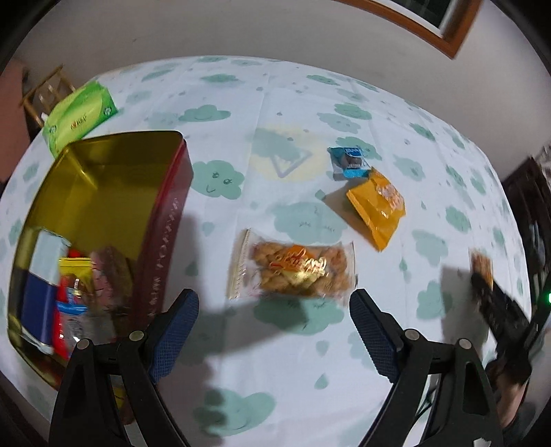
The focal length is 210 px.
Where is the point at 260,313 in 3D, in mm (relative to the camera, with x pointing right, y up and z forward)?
(-11, -61, 156)

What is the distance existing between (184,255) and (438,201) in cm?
33.0

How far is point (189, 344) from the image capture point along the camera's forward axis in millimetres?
137

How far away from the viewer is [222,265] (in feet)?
0.548

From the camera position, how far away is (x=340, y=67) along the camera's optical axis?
79.7 cm

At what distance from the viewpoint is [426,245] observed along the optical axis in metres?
0.205

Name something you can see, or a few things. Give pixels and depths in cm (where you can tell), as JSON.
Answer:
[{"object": "orange foil snack pouch", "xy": [376, 205], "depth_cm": 18.2}, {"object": "dark red outer wall", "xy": [161, 219], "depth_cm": 13.4}, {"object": "green soft tissue pack", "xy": [79, 118]}, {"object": "small blue-and-white wrapped sweet", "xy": [347, 163], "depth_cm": 21.1}, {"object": "blue-and-white box", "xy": [42, 285]}]

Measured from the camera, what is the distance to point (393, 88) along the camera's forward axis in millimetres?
827

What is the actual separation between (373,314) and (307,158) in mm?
190

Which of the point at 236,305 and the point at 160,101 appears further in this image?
the point at 160,101

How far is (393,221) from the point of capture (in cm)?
18.4

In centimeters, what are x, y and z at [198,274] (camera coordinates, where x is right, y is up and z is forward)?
(-6.1, -3.3, 16.1)

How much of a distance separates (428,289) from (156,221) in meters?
0.263

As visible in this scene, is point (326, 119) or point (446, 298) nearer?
point (446, 298)

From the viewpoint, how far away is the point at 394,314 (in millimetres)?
168

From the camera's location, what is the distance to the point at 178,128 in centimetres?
22.7

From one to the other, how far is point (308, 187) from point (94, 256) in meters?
0.206

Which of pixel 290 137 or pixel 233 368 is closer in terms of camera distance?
pixel 233 368
